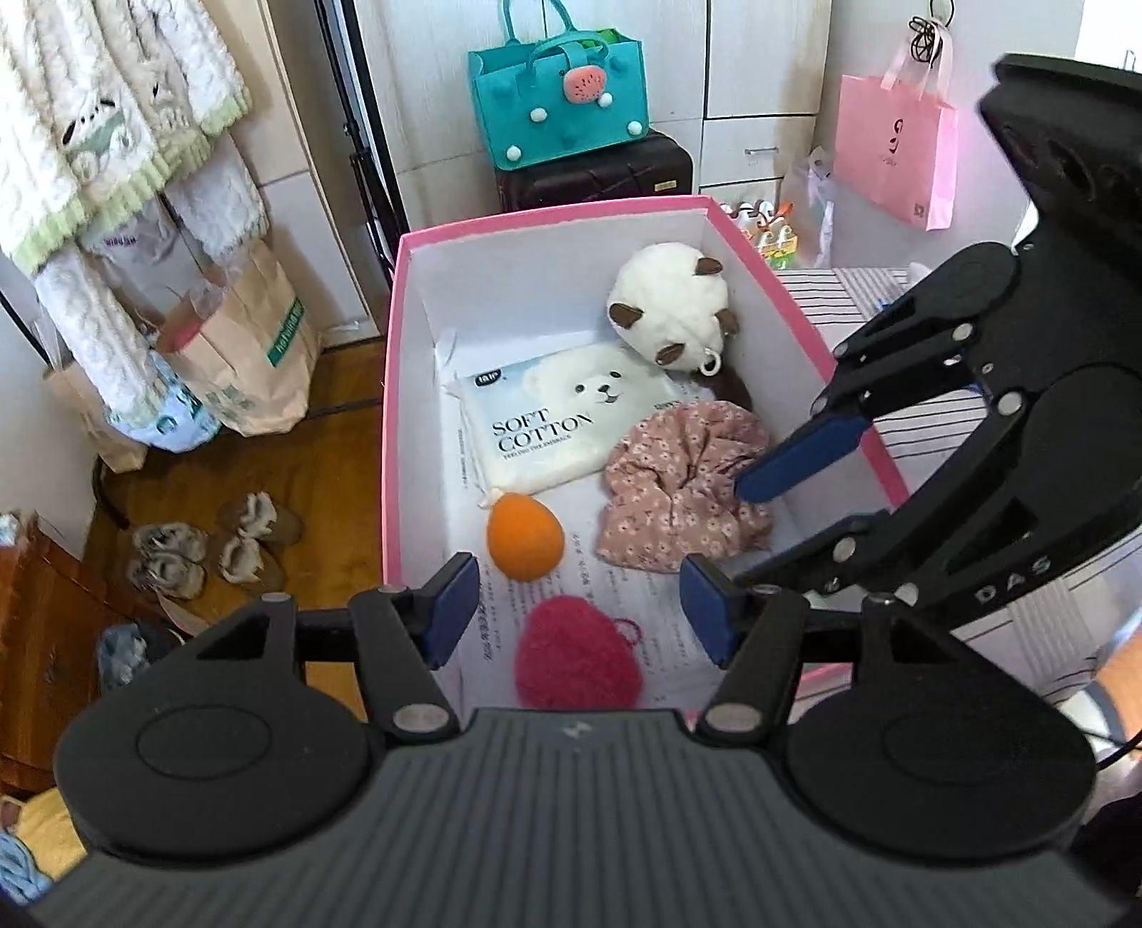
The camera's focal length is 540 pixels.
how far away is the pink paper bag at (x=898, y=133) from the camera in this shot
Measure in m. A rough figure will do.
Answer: Roughly 0.77 m
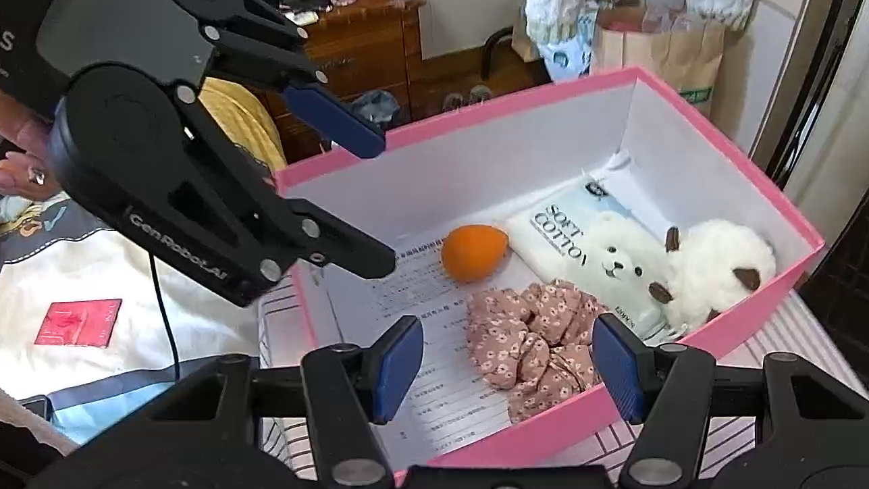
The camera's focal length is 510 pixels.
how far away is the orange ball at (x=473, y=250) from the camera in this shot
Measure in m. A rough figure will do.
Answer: Roughly 0.36 m
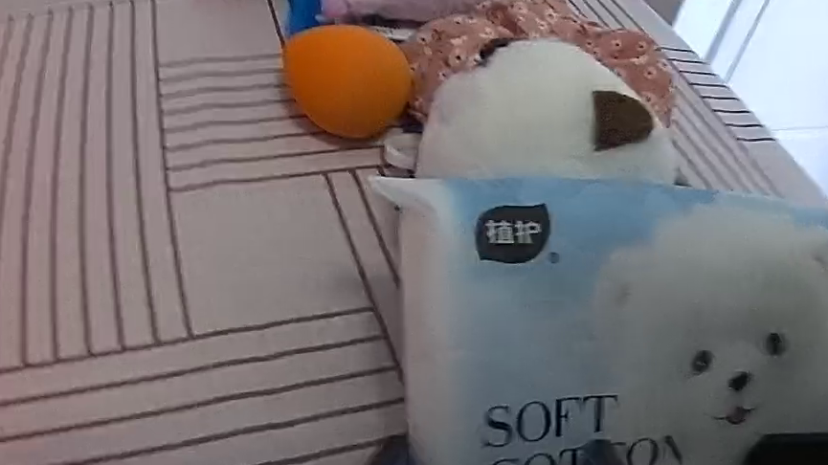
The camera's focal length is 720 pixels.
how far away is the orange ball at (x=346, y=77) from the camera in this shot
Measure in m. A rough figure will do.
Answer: Roughly 0.24 m
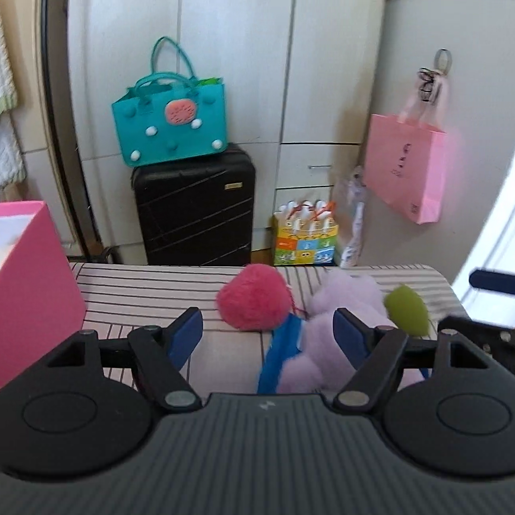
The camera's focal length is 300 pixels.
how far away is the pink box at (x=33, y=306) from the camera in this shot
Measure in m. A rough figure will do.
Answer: Roughly 0.14 m
